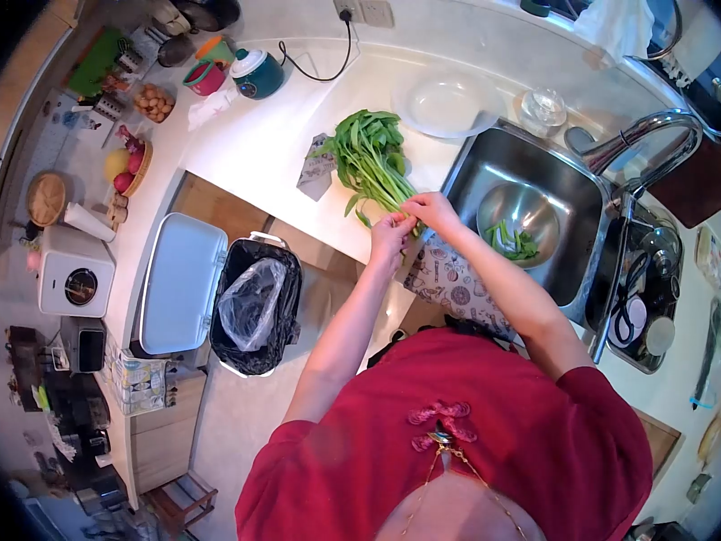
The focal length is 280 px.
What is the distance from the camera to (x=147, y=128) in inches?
35.56

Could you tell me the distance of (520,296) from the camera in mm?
338

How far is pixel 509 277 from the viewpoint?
354 millimetres

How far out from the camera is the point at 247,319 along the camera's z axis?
34.46 inches

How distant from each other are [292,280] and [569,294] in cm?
68.1

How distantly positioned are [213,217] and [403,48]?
1.004 metres

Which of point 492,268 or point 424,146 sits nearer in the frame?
point 492,268

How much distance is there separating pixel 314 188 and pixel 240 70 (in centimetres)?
47.0

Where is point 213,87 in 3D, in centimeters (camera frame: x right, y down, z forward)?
(-58.8, -71.2, 79.4)

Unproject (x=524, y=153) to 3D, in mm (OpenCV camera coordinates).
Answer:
(486, -353, 669)

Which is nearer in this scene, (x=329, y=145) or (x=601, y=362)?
(x=601, y=362)

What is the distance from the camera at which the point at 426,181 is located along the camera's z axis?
1.895ft

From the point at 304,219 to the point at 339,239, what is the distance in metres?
0.101

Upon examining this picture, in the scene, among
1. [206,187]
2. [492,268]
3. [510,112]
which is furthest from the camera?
[206,187]

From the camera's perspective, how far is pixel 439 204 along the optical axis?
424 millimetres

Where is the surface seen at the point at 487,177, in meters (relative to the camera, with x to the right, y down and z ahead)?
(0.370, -0.275, 0.720)

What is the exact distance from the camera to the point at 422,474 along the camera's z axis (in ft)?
0.521

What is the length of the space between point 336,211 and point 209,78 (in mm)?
820

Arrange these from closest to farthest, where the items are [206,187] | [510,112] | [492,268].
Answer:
1. [492,268]
2. [510,112]
3. [206,187]

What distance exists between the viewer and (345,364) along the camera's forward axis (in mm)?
392

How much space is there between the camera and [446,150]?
0.573 m

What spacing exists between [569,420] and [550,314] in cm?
20.1

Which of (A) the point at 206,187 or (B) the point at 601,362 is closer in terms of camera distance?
(B) the point at 601,362
